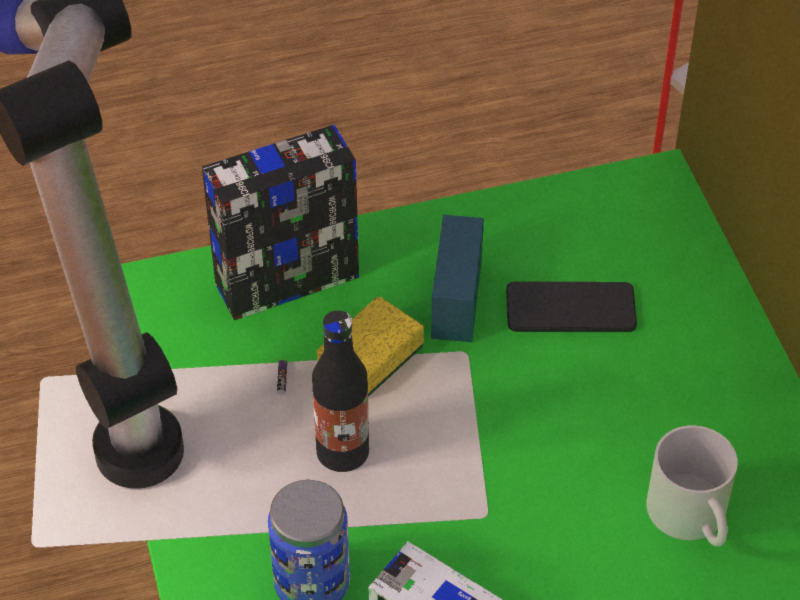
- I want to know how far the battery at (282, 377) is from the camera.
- 220 centimetres.
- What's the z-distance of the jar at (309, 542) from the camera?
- 191 centimetres.
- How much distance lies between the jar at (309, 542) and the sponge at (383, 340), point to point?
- 36 centimetres.
